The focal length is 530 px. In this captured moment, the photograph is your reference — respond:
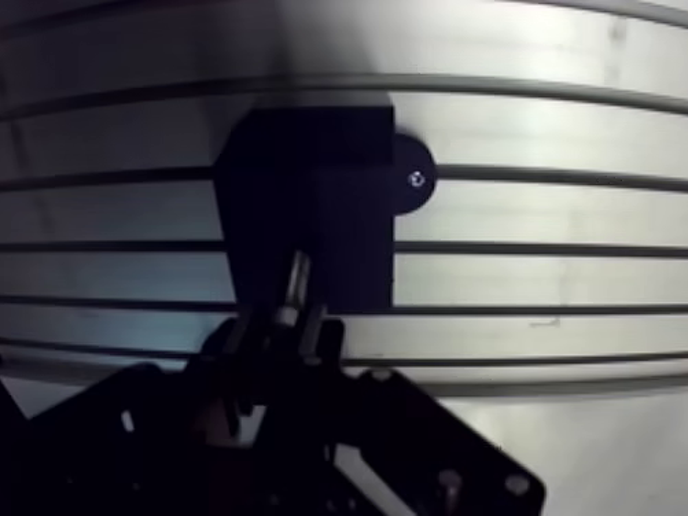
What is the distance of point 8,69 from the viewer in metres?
0.250

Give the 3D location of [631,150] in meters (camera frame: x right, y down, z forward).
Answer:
(0.159, -0.061, 0.257)

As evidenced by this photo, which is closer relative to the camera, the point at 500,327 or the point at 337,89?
the point at 337,89

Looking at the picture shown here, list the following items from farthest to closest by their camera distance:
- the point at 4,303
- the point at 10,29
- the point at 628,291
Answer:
1. the point at 4,303
2. the point at 628,291
3. the point at 10,29

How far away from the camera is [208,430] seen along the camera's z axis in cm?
11.5

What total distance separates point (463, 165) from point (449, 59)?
62mm

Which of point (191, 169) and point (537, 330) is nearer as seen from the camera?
point (191, 169)

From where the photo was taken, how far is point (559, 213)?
0.286m

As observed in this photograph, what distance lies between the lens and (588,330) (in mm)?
339

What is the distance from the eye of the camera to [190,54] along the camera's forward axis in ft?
0.807

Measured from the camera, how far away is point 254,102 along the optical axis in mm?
261

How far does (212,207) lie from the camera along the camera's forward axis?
30.1cm

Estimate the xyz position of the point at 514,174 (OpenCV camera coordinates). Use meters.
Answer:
(0.094, -0.047, 0.279)

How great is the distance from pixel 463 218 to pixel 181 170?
0.164 m

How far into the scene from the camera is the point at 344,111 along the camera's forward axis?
0.824 feet

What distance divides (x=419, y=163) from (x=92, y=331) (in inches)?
10.92

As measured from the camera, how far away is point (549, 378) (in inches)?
14.58

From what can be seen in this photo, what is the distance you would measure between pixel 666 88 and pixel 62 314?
434 millimetres

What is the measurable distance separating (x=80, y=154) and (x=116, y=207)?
41 mm

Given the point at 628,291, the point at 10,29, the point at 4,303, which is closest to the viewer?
the point at 10,29

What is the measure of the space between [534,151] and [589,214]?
0.056 meters

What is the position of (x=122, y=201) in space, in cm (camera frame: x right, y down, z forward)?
(-13.6, -3.5, 30.2)

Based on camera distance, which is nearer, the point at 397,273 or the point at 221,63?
the point at 221,63
